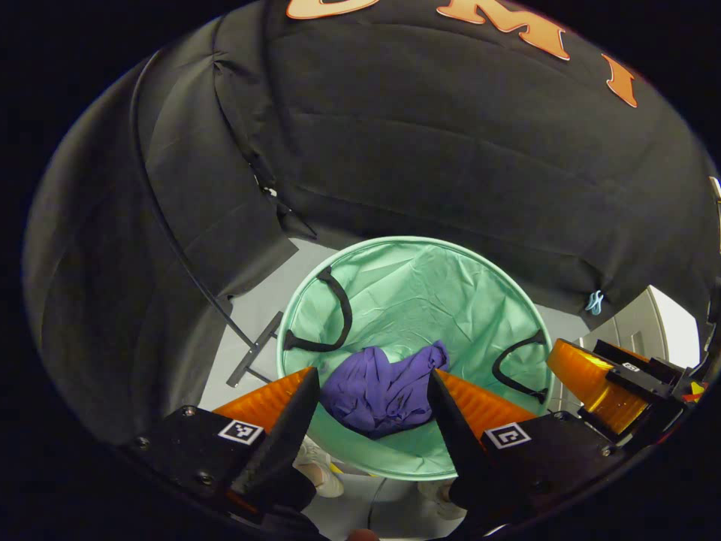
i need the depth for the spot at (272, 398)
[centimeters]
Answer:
~10.3 cm
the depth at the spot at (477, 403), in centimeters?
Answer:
~9.5 cm
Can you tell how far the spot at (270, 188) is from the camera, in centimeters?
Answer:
~71.2 cm
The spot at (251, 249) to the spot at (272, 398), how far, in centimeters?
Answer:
~73.7 cm
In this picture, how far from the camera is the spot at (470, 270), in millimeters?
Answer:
~367 mm
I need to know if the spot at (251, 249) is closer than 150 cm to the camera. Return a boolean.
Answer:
true
